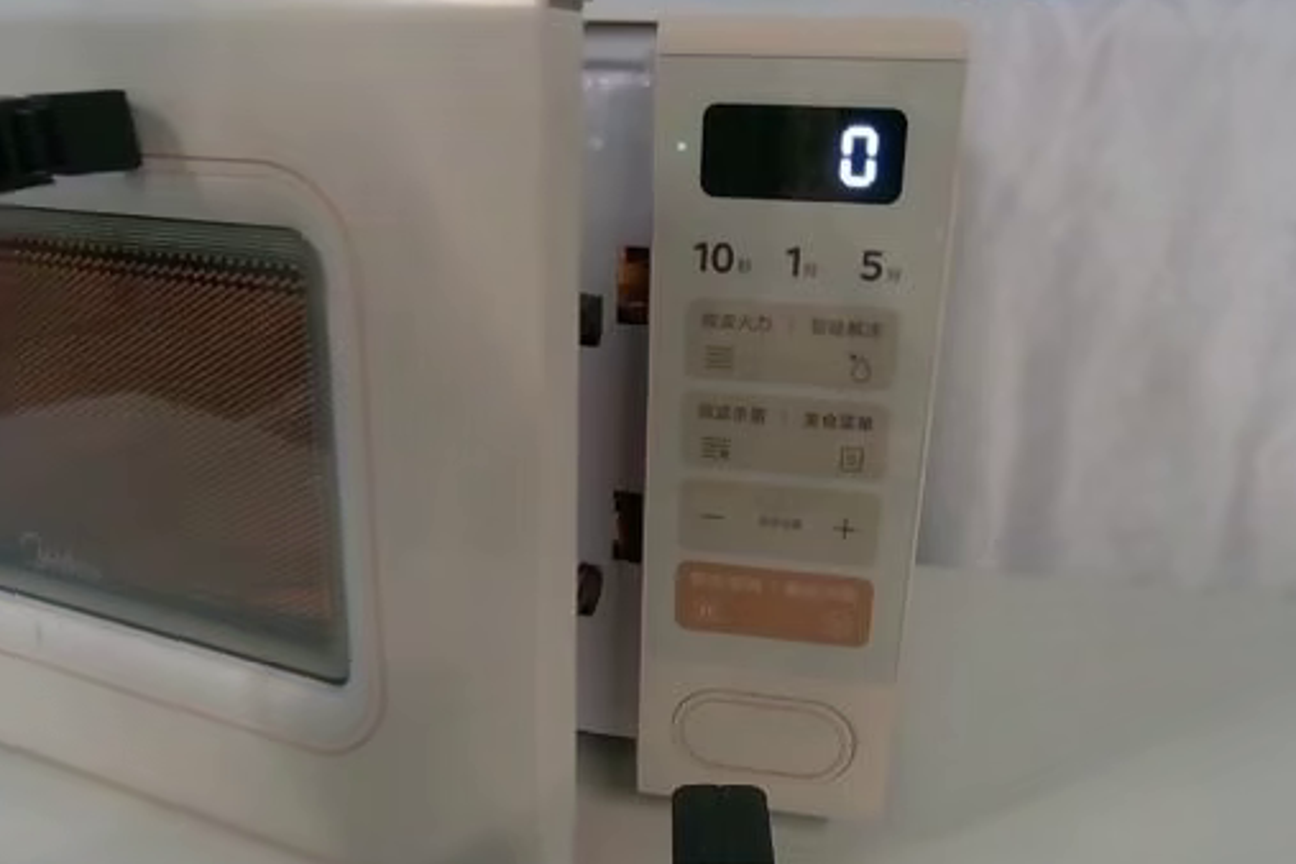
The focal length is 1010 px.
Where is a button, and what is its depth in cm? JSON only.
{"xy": [740, 732], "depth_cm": 32.0}
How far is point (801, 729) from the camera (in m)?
0.315
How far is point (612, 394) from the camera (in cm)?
30.1
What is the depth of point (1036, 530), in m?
0.623
